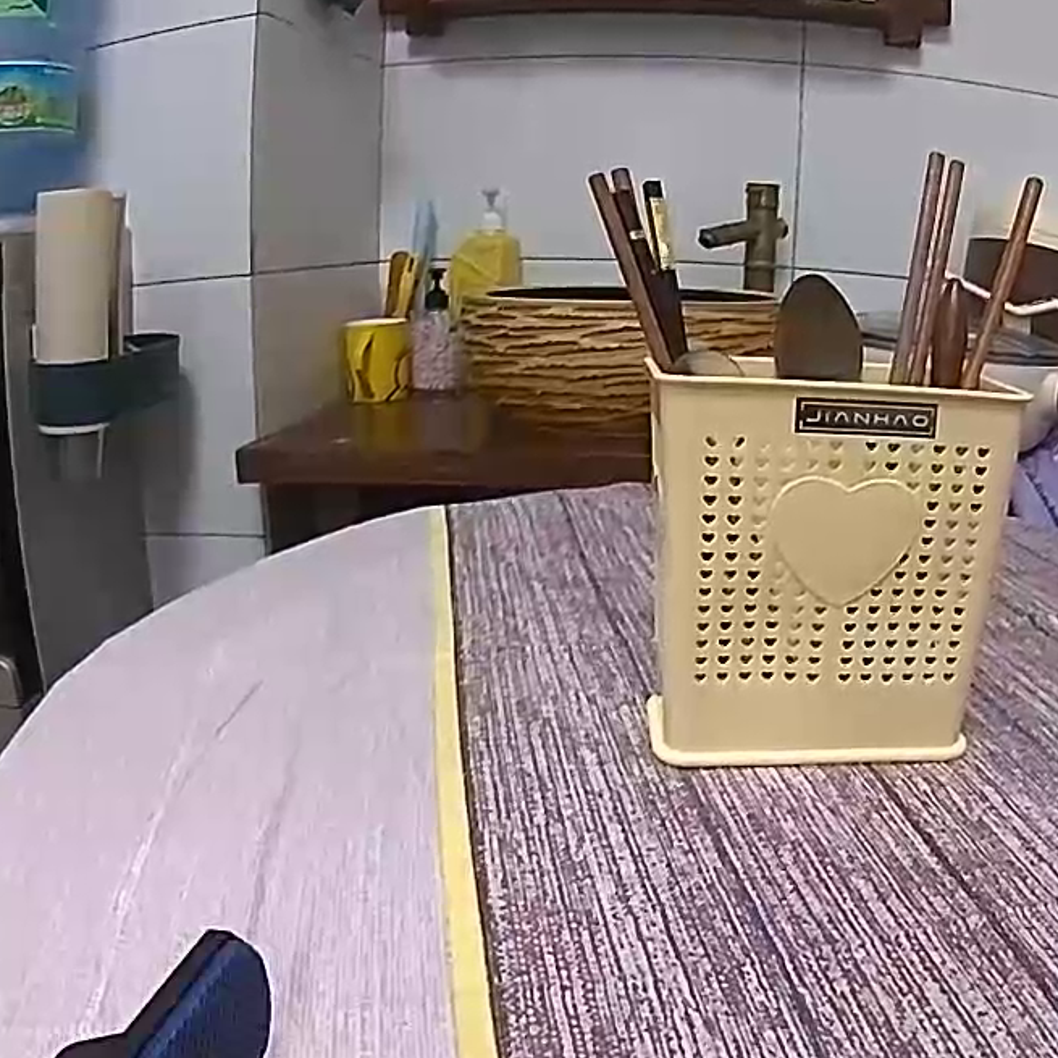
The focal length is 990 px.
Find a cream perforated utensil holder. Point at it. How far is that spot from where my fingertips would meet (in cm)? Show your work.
Where the fingertips would meet: pixel (667, 905), depth ~ 13.1 cm
Cream perforated utensil holder: pixel (827, 519), depth ~ 35.8 cm
Forward = object depth - fingertip depth = 35.8 - 13.1 = 22.7 cm
Right of the fingertips ~ 5.8 cm
Down from the fingertips ~ -8.1 cm
Straight-line distance = sqrt(forward**2 + right**2 + down**2) = sqrt(22.7**2 + 5.8**2 + (-8.1)**2) = 24.8 cm
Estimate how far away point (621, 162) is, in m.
1.250
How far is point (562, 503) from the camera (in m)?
0.732
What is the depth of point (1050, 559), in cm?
67.2
